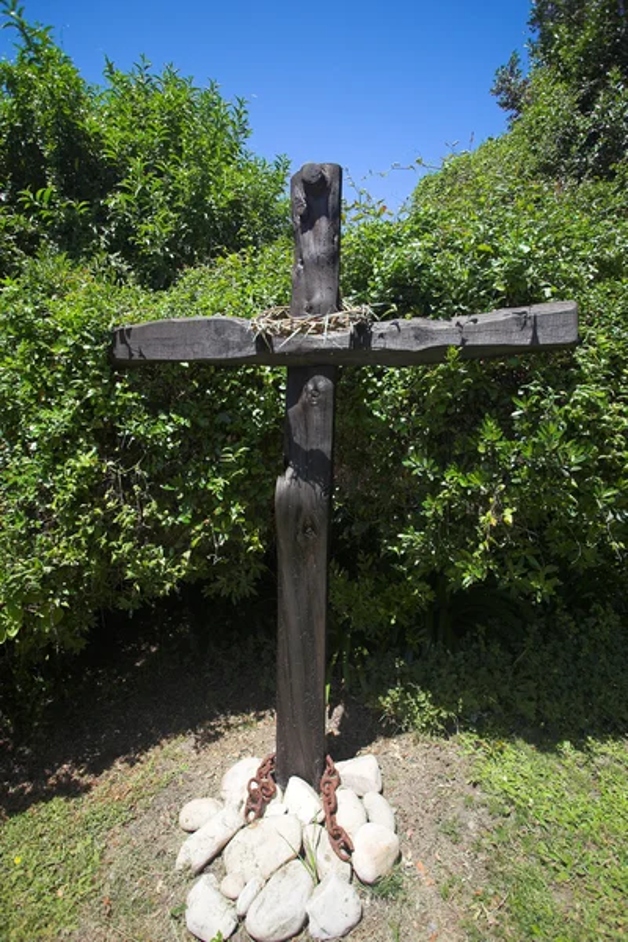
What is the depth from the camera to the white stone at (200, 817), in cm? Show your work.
Opposite edges: (181, 829), (215, 798)
Physical size across the view ~ 24.3 cm
Size in pixels = sqrt((215 - 181)**2 + (829 - 798)**2) = 46 px
Focal length ~ 560 px
Distance from the camera = focal length * physical size / size in pixels = 560 * 24.3 / 46 = 295.8 cm
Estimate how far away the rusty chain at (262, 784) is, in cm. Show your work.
Opposite edges: (265, 757), (259, 819)
Physical size across the view ~ 31.6 cm
Size in pixels = sqrt((265 - 259)**2 + (819 - 757)**2) = 62 px
Distance from the camera = focal length * physical size / size in pixels = 560 * 31.6 / 62 = 285.4 cm
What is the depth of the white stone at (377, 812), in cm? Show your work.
Opposite edges: (366, 793), (395, 832)
Physical size across the view ~ 24.8 cm
Size in pixels = sqrt((395 - 366)**2 + (832 - 793)**2) = 49 px
Distance from the camera = focal length * physical size / size in pixels = 560 * 24.8 / 49 = 283.4 cm
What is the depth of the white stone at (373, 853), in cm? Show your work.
Opposite edges: (371, 822), (371, 885)
Physical size across the view ~ 29.4 cm
Size in pixels = 885 - 822 = 63 px
Distance from the camera = focal length * physical size / size in pixels = 560 * 29.4 / 63 = 261.3 cm
